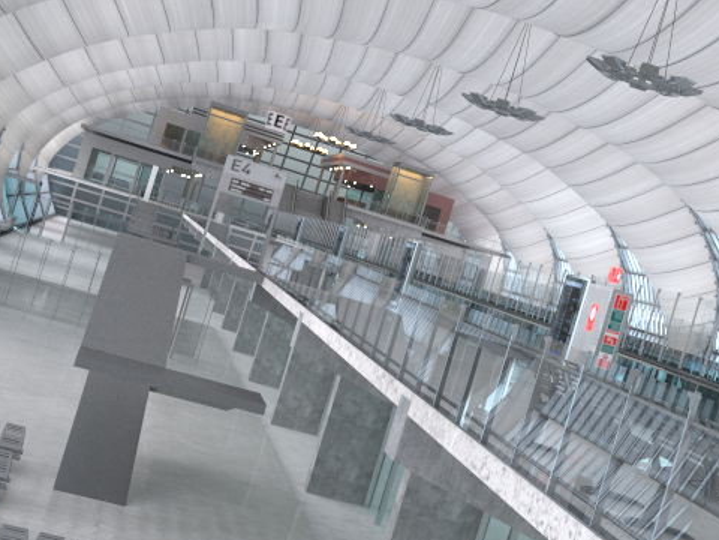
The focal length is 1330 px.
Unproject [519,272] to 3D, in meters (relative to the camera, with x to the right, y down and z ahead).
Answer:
(4.10, 0.06, 33.97)

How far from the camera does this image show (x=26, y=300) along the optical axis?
52.2 m

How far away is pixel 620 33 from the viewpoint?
1973 inches

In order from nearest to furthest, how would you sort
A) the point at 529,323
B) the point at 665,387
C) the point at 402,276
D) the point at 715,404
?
the point at 715,404 → the point at 665,387 → the point at 529,323 → the point at 402,276

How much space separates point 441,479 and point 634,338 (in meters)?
11.7

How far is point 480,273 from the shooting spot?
3772 cm

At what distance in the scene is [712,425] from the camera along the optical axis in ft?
23.5

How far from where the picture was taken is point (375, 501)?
33807 millimetres

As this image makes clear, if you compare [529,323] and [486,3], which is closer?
[529,323]

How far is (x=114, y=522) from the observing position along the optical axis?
25.8 meters

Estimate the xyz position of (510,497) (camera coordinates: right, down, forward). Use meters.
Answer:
(1.16, 1.75, 10.20)

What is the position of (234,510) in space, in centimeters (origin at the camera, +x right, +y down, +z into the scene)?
(-270, 526, 2960)

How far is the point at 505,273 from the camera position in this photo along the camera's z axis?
115 feet

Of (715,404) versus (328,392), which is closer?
(715,404)

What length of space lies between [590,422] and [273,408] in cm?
3629

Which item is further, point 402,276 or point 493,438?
point 402,276

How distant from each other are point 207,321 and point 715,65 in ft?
72.7

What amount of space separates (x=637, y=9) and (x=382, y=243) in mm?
13919

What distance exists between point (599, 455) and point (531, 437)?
1472 mm

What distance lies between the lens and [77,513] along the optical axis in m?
25.7

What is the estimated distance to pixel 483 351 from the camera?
12050 mm

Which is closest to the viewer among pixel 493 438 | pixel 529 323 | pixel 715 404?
pixel 715 404

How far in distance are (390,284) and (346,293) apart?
3.11 metres
